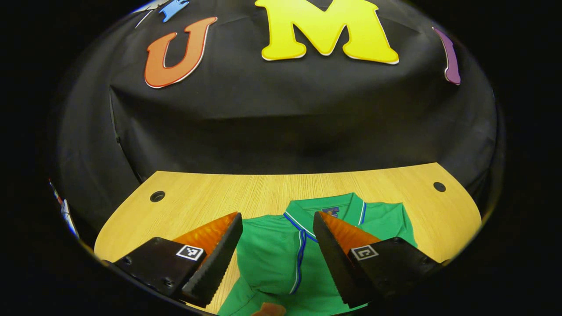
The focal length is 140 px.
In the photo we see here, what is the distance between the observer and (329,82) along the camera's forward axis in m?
0.251

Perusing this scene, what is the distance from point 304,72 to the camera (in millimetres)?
246

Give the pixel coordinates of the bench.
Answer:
(263, 192)

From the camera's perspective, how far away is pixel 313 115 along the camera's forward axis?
0.304 m

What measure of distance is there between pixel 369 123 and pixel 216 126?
1.304 ft

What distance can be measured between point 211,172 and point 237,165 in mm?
106

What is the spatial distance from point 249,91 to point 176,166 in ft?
1.330

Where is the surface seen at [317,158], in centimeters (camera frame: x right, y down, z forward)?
(10.0, -0.3, 37.3)

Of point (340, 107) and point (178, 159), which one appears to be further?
point (178, 159)

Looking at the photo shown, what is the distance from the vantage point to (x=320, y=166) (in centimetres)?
38.7

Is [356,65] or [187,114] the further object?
[187,114]

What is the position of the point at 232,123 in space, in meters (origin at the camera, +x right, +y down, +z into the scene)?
(-0.119, -0.102, 0.324)

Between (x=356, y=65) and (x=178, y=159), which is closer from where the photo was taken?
(x=356, y=65)

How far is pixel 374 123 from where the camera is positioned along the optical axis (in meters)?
0.295

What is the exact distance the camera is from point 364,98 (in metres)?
0.261

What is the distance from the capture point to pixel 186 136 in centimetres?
35.1

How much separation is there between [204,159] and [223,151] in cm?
8.4

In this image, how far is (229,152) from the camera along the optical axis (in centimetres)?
37.7
